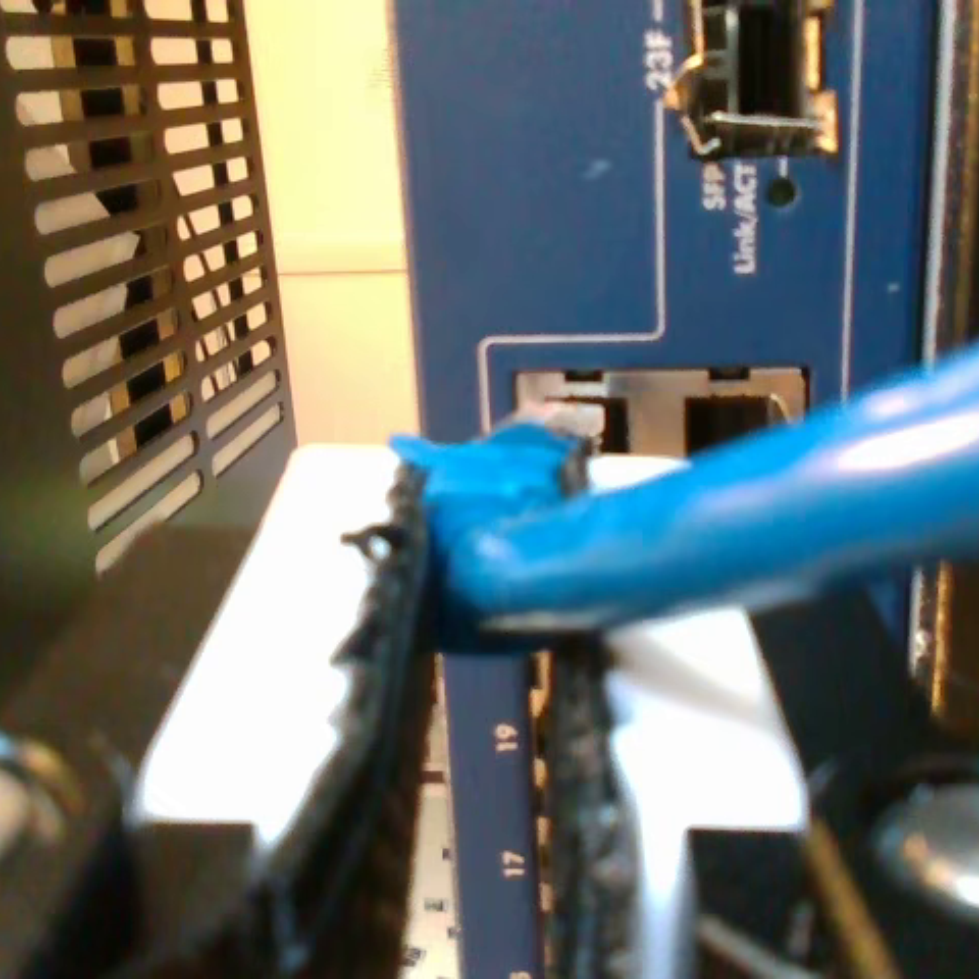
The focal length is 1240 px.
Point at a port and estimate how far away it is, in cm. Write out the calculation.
Position in the image: (749, 96)
Edges: (676, 79), (822, 79)
Size in the image = 822 - 676 = 146 px
Actual size ~ 1.2 cm
Depth = focal length * actual size / size in the image = 1240 * 1.2 / 146 = 10.2 cm
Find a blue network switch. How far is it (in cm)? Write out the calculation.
Position in the image: (578, 245)
Edges: (408, 225), (924, 225)
Size in the image = 924 - 408 = 516 px
Actual size ~ 4.5 cm
Depth = focal length * actual size / size in the image = 1240 * 4.5 / 516 = 10.8 cm
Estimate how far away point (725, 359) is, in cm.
11.2
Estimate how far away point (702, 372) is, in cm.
11.3
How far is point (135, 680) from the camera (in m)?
0.07
